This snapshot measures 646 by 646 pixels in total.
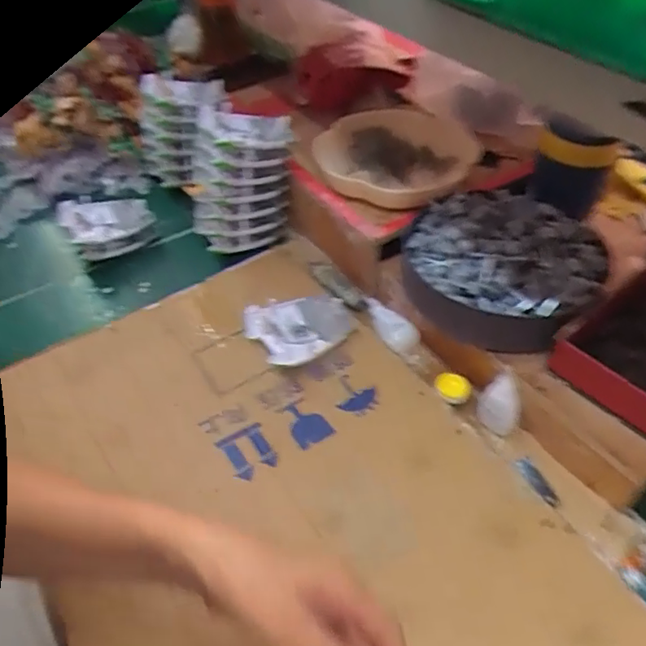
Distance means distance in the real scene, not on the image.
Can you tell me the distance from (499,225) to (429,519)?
1.048ft

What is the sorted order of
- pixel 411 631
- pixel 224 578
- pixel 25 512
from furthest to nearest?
pixel 411 631 > pixel 25 512 > pixel 224 578

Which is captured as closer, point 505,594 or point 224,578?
point 224,578

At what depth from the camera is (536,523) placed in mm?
506

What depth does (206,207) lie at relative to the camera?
75.6 cm

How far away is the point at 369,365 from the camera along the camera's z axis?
63.7 cm

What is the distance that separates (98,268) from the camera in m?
0.761

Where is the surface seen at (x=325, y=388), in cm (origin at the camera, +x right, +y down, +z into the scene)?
(0.3, 6.9, 62.1)

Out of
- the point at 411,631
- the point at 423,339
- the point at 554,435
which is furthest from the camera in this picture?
the point at 423,339

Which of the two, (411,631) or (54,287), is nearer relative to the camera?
(411,631)

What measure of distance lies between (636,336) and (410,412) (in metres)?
0.240

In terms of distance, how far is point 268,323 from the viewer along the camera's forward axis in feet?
2.185

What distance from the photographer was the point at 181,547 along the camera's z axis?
1.189 feet

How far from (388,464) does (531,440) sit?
0.146 m

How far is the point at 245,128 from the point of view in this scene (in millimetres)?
697

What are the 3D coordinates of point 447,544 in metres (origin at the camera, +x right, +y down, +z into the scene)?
(0.104, 0.185, 0.491)

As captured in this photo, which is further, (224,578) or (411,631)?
(411,631)

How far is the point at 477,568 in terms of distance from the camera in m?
0.480

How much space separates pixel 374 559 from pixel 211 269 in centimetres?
43.3

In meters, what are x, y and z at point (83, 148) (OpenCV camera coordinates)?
(-0.351, -0.255, 0.859)

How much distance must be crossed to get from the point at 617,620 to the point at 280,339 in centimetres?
40.0

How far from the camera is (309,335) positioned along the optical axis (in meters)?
0.647

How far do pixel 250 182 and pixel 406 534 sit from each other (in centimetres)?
44.0
